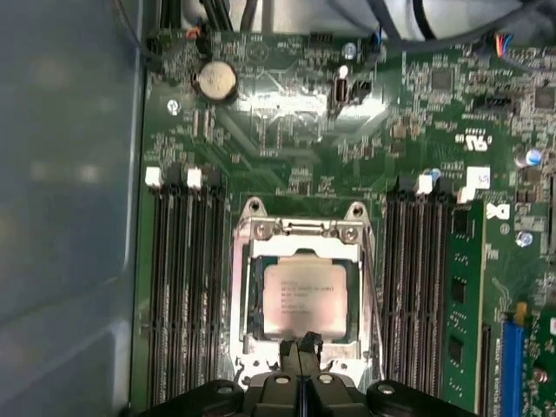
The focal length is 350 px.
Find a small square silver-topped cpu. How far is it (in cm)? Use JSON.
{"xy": [306, 288], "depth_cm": 17.9}
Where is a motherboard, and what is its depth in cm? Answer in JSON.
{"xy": [350, 191], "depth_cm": 18.8}
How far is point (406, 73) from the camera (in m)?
0.19
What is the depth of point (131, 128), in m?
0.18
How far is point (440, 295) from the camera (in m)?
0.18
